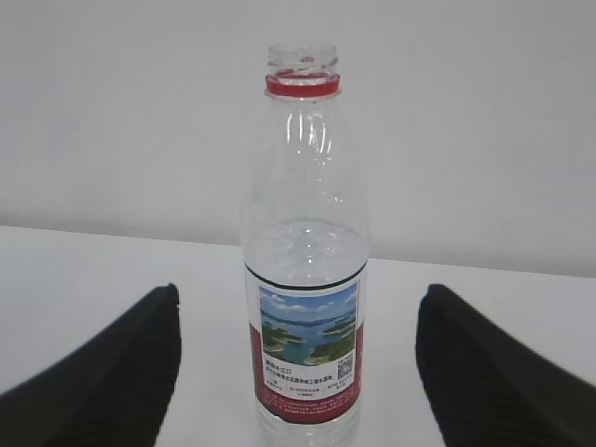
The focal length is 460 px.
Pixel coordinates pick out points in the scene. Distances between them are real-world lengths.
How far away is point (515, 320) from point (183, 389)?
257mm

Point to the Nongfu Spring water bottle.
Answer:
(304, 308)

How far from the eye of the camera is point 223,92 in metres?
0.42

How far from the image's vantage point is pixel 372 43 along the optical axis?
38.0 centimetres

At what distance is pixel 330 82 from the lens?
0.605ft

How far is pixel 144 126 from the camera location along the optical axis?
0.45 meters

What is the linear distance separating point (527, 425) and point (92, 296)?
40.0 cm

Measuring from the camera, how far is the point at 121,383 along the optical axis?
0.268 ft

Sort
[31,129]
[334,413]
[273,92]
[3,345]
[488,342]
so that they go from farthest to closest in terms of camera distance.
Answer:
[31,129], [3,345], [334,413], [273,92], [488,342]

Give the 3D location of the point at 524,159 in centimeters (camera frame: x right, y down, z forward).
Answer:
(19.7, -4.1, 40.4)

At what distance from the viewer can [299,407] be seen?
240 millimetres

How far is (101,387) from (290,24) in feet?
1.18

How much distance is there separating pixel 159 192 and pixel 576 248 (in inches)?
16.37

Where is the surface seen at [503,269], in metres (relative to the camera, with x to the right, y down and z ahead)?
(0.202, 0.063, 0.457)

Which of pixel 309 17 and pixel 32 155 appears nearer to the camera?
pixel 309 17

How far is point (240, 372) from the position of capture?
32.3 centimetres

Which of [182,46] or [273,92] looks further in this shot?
[182,46]

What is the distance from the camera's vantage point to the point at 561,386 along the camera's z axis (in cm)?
7.3
